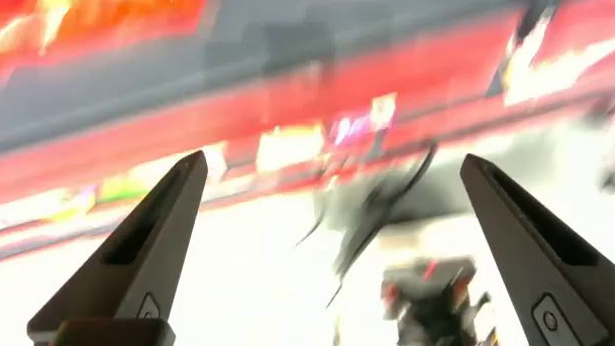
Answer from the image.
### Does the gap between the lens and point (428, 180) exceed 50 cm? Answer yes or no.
Yes.

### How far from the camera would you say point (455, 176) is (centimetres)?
105.9 cm.

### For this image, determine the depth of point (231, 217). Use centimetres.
107.3 cm.

